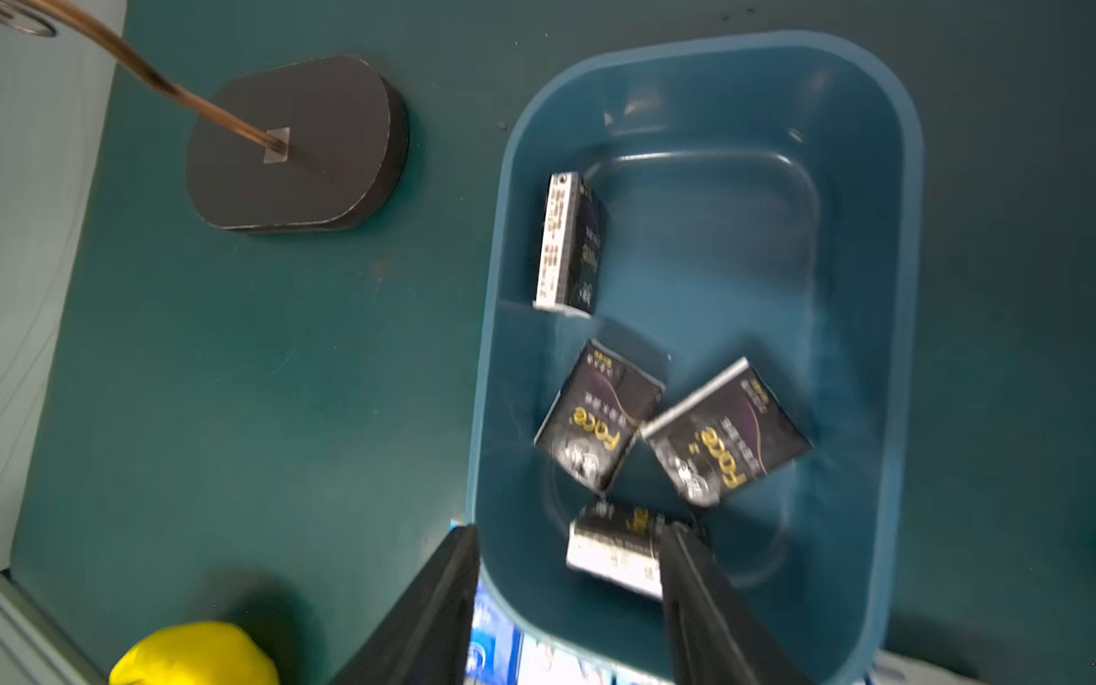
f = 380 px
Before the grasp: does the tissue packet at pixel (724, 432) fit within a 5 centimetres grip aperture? No.
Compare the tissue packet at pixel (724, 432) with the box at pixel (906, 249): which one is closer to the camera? The box.
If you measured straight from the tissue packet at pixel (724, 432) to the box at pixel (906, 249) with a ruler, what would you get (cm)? 9.6 centimetres.
